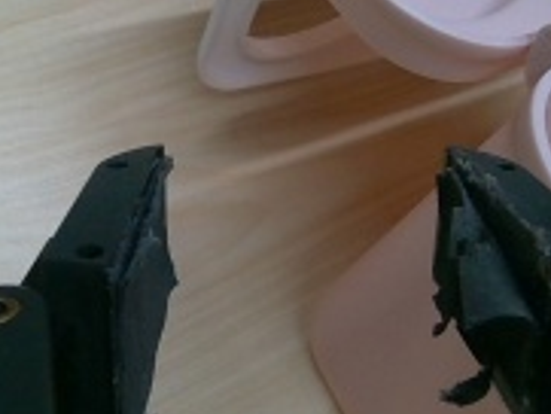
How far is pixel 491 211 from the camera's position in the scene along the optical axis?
0.306 ft

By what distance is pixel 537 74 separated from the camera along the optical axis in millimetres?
145

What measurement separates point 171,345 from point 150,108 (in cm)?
9.2

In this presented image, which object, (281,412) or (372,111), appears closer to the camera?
(281,412)

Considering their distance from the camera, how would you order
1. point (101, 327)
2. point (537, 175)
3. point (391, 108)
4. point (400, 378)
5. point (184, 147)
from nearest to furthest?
point (101, 327) < point (537, 175) < point (400, 378) < point (184, 147) < point (391, 108)

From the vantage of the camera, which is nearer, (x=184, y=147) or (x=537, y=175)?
(x=537, y=175)

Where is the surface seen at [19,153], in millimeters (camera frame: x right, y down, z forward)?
(-89, -19, 225)

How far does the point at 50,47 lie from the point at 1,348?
209 mm

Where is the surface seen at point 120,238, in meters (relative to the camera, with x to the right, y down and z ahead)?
(-0.019, 0.004, 0.079)

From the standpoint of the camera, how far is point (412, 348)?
0.592 ft

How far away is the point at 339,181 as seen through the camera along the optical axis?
26.9 centimetres

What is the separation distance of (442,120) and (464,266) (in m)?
0.230

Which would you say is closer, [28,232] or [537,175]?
[537,175]

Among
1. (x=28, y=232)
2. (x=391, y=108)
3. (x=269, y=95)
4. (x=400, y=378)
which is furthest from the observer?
(x=391, y=108)

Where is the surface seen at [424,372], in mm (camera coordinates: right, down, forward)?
(39, 44, 180)

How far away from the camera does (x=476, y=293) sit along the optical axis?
3.34 inches

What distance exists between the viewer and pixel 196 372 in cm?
21.3

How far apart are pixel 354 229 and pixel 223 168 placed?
56 millimetres

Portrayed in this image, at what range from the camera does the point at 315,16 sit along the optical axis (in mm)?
309

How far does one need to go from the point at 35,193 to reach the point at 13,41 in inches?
2.60

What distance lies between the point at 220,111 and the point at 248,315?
84 mm

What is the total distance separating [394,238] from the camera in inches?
7.10

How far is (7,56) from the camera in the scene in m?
0.240
